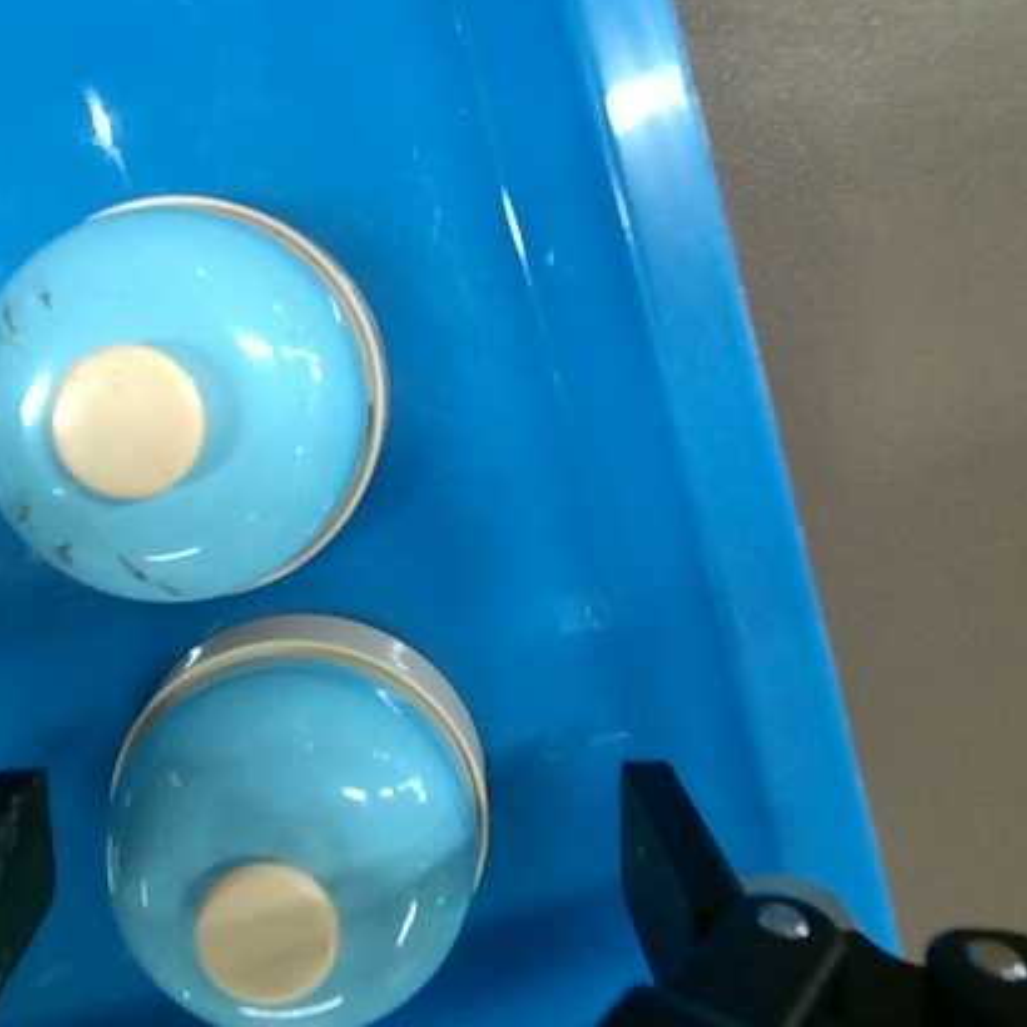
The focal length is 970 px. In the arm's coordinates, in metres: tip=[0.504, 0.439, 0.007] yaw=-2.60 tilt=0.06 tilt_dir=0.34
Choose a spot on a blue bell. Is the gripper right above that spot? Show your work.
Blue bell: pixel (296, 812)
Going straight down, the gripper lands at: (335, 782)
Offset right in the image ~ -0.002 m
Offset up in the image ~ 0.010 m (measured in the arm's xy plane; from this camera angle, the point appears below the landing spot)
Image right, in the arm's axes = (cos(yaw), sin(yaw)) = (cos(-2.60), sin(-2.60)) = (-0.857, -0.516)
Image up, in the arm's axes = (-sin(yaw), cos(yaw)) = (0.516, -0.857)
Move = offset right * image right + offset up * image up = -0.002 * (-0.857, -0.516) + 0.010 * (0.516, -0.857) = (0.007, -0.008) m
Goal = tip + move = (0.504, 0.439) + (0.007, -0.008) = (0.511, 0.431) m
Distance to move = sqrt(0.007**2 + (-0.008)**2) = 0.011 m
Lined up (within 0.02 m)? 0.011 < 0.02, so yes
